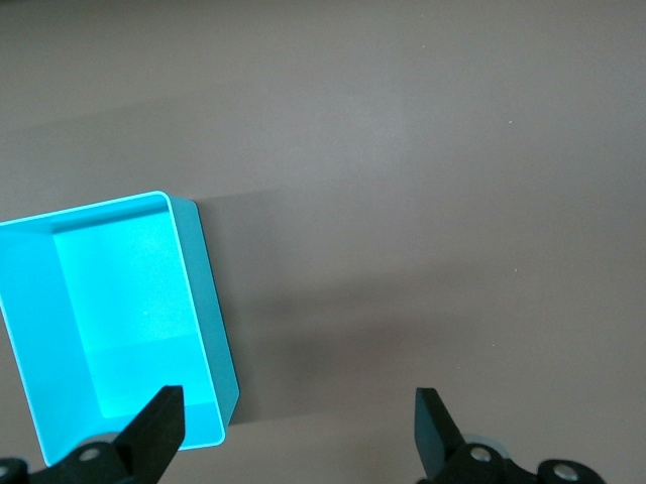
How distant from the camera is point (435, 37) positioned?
0.503 metres

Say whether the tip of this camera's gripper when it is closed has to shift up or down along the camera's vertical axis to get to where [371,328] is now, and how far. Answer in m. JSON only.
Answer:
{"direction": "down", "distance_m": 0.054}

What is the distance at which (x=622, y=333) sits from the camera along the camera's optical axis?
1.769ft

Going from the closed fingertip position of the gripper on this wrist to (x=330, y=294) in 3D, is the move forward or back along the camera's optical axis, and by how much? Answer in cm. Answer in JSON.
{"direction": "forward", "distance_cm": 39.0}

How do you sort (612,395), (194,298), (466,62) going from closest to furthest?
(194,298) < (466,62) < (612,395)

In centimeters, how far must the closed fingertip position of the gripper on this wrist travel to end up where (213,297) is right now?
40.1

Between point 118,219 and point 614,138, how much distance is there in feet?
2.229

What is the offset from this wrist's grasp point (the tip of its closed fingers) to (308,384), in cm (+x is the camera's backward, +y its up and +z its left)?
(-40.9, -14.1, 1.6)

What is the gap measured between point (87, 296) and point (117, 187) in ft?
0.554

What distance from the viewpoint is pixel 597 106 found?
0.503m

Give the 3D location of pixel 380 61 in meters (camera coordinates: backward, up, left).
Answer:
(-0.510, 0.243, -0.071)

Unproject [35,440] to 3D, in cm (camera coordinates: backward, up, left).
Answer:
(-60.6, -30.2, 45.3)

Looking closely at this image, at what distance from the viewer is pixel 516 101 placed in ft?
1.665

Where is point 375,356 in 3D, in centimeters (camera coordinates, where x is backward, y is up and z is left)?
(-56.2, -15.8, -7.2)

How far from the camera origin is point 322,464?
0.589m

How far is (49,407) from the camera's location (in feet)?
1.659

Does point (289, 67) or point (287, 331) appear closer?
point (289, 67)

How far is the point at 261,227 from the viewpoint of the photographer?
1.794ft

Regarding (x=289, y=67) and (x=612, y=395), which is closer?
(x=289, y=67)

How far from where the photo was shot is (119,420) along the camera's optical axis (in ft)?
1.905

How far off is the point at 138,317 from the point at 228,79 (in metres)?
0.361

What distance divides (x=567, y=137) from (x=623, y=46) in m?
0.126

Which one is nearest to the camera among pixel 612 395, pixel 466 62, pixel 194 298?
pixel 194 298

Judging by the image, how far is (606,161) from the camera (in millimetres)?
511

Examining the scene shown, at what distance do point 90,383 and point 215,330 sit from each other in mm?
235

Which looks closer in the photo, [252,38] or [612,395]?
[252,38]

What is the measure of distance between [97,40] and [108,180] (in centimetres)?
18.8
